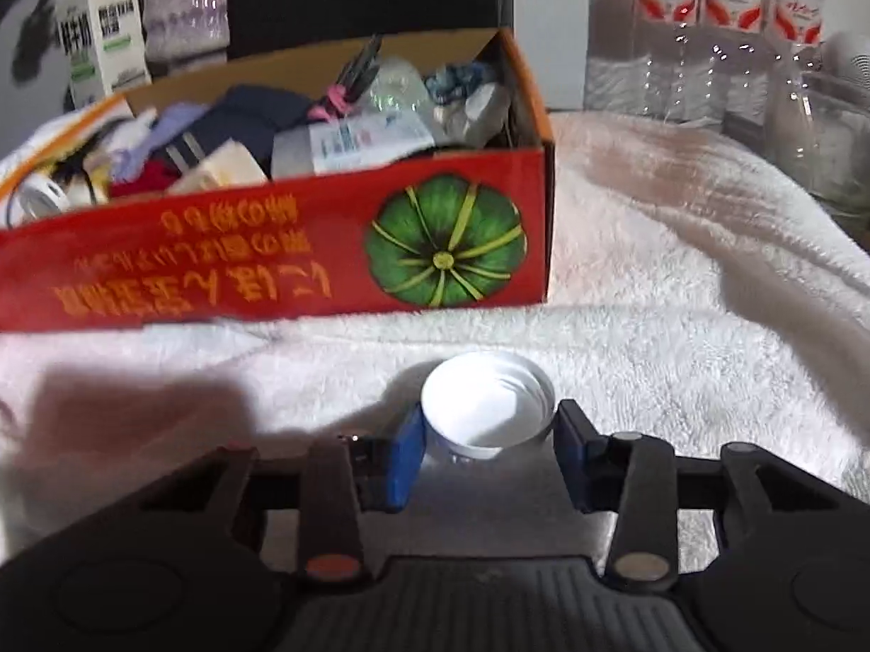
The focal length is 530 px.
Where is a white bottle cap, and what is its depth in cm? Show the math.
Position in the image: (486, 407)
Opposite edges: (477, 351), (499, 453)
Size in pixels = √((499 − 477)² + (453 − 351)²) = 104 px
Real size ≈ 3.0 cm
Distance = focal length × real size ÷ size in pixels = 530 × 3.0 ÷ 104 = 15.3 cm
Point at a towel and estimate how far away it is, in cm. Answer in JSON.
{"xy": [701, 344], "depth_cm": 18.1}
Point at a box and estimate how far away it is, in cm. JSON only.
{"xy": [262, 260], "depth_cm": 18.4}
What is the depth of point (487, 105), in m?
0.26
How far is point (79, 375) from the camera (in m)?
0.19
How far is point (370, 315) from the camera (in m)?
0.20
